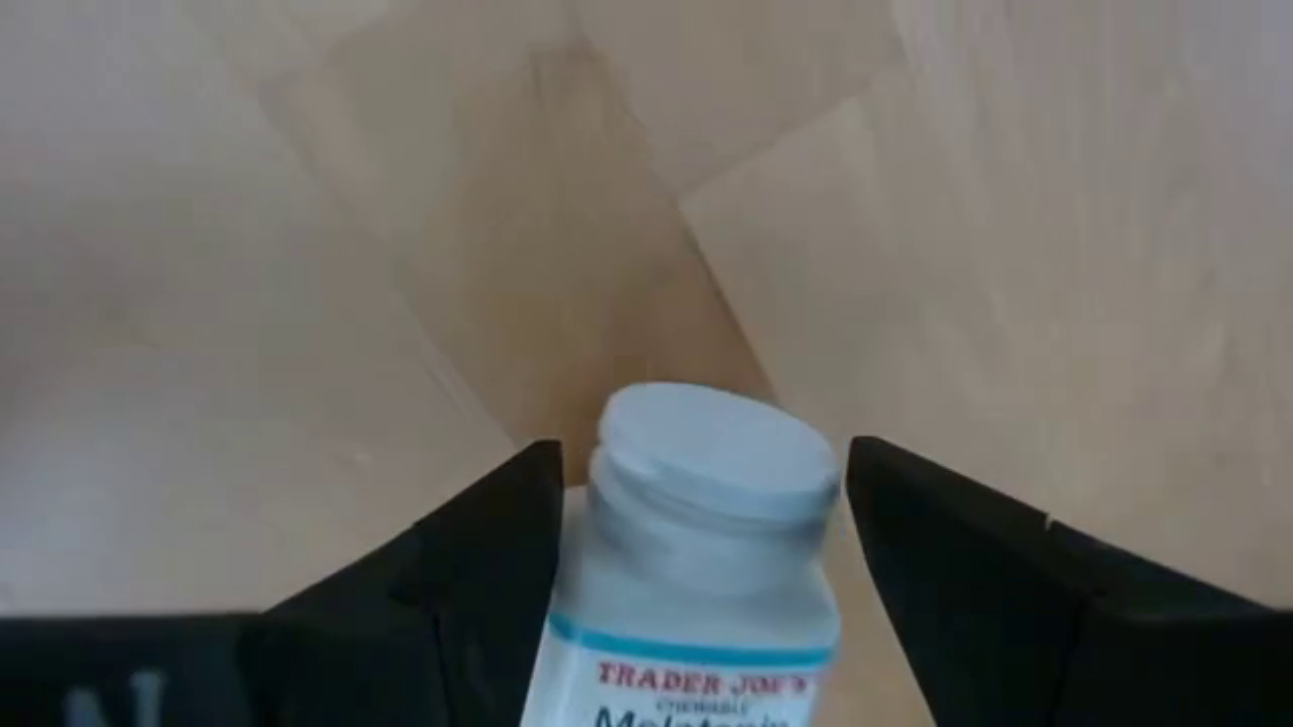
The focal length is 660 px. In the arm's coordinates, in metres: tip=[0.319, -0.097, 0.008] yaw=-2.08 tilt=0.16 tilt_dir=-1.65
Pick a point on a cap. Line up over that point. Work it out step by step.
Cap: at (722, 449)
Where the gripper would land: (708, 475)
Offset right in the image ~ 0.001 m
Offset up in the image ~ 0.007 m
Image right, in the arm's axes = (cos(yaw), sin(yaw)) = (cos(-2.08), sin(-2.08)) = (-0.487, -0.873)
Image up, in the arm's axes = (-sin(yaw), cos(yaw)) = (0.873, -0.487)
Move = offset right * image right + offset up * image up = 0.001 * (-0.487, -0.873) + 0.007 * (0.873, -0.487) = (0.006, -0.004) m
Goal = tip + move = (0.319, -0.097) + (0.006, -0.004) = (0.325, -0.101) m
Length of the move = sqrt(0.006**2 + (-0.004)**2) = 0.007 m
Lined up before the move (within 0.02 m)? 0.007 < 0.02, so yes
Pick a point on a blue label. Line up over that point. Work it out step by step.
Blue label: at (695, 649)
Where the gripper would land: (708, 475)
Offset right in the image ~ -0.007 m
Offset up in the image ~ -0.016 m
Image right, in the arm's axes = (cos(yaw), sin(yaw)) = (cos(-2.08), sin(-2.08)) = (-0.487, -0.873)
Image up, in the arm's axes = (-sin(yaw), cos(yaw)) = (0.873, -0.487)
Move = offset right * image right + offset up * image up = -0.007 * (-0.487, -0.873) + (-0.016) * (0.873, -0.487) = (-0.011, 0.014) m
Goal = tip + move = (0.319, -0.097) + (-0.011, 0.014) = (0.308, -0.083) m
Length of the move = sqrt((-0.011)**2 + 0.014**2) = 0.018 m
Lined up before the move (within 0.02 m)? 0.018 < 0.02, so yes
